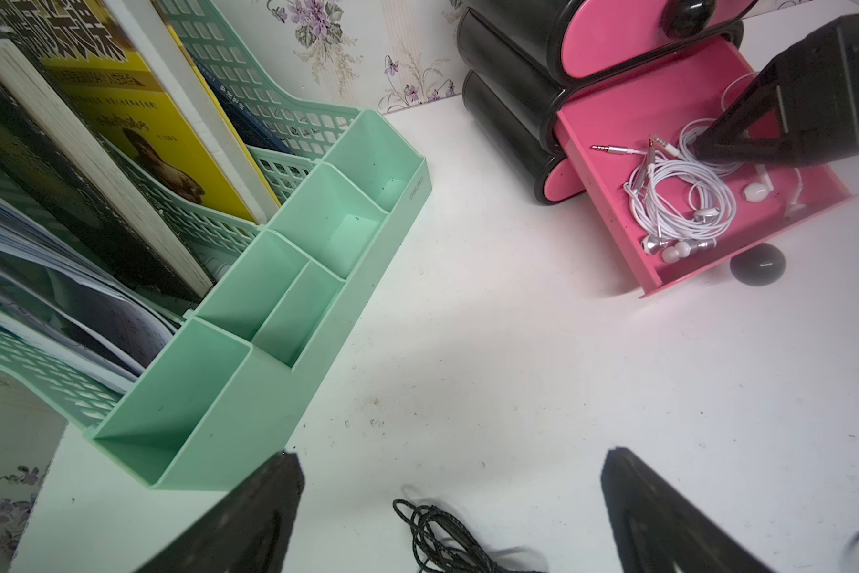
The Euclidean distance from the gripper fingertips to the yellow book located at (87,46) is 14.5 in.
The green organizer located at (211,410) is located 6.8 in from the end effector's fingertips.
